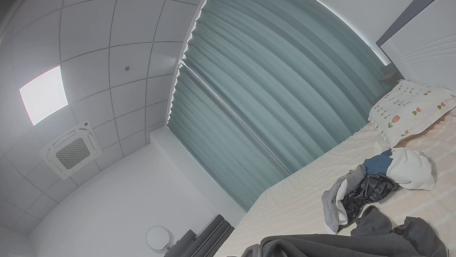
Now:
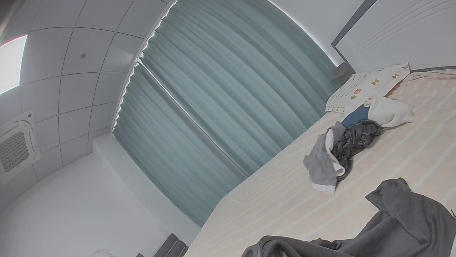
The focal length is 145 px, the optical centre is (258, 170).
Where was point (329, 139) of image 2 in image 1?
[342, 190]
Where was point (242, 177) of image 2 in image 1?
[283, 173]
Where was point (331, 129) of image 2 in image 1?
[348, 176]
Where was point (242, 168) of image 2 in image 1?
[284, 164]
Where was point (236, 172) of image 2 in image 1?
[278, 168]
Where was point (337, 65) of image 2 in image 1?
[385, 63]
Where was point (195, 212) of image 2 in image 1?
[241, 197]
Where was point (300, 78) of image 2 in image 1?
[343, 77]
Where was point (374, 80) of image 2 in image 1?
[416, 108]
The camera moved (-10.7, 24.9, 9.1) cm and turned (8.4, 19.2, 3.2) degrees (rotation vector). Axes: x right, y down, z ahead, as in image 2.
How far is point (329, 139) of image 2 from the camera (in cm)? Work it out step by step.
Match in image 1: (342, 190)
Lens distortion: too large to triangulate
Depth by eye ≈ 47.1 cm
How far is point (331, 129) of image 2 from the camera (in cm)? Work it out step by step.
Match in image 1: (348, 176)
Lens distortion: too large to triangulate
Depth by eye ≈ 48.7 cm
